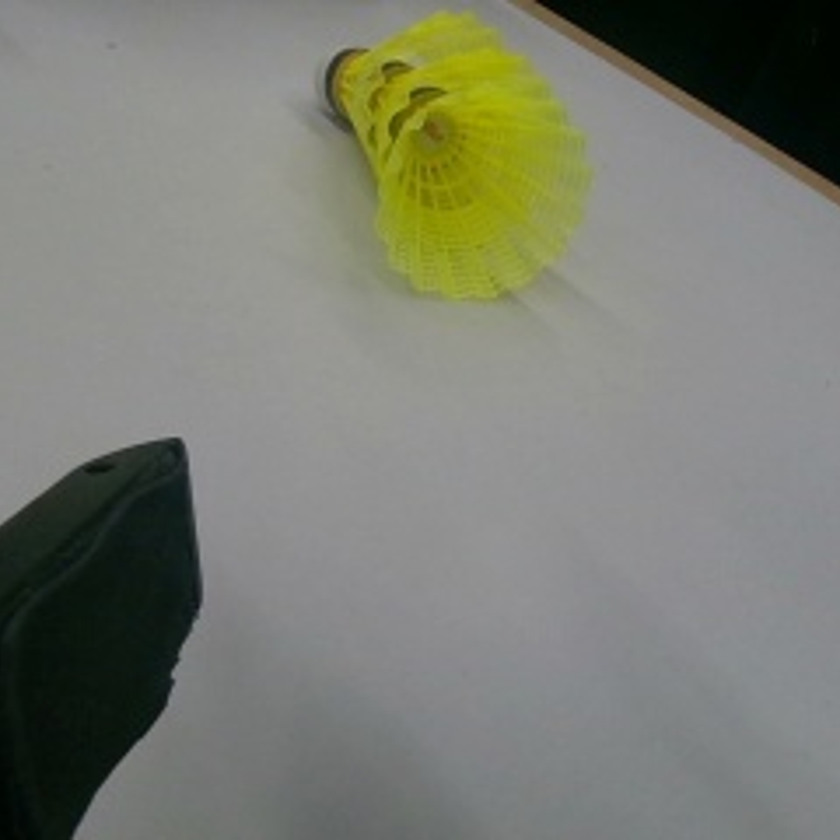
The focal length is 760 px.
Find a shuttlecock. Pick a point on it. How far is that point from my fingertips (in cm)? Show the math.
Where the fingertips would meet: pixel (534, 478), depth ≈ 11.2 cm
Shuttlecock: pixel (463, 155), depth ≈ 23.7 cm
Forward = object depth − fingertip depth = 23.7 − 11.2 = 12.5 cm
Right of the fingertips ≈ -1.2 cm
Down from the fingertips ≈ -9.1 cm
Total distance = √(forward² + right² + down²) = √(12.5² + (-1.2)² + (-9.1)²) = 15.5 cm
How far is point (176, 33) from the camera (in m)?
0.316
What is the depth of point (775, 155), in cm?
49.5
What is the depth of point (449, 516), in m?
0.174
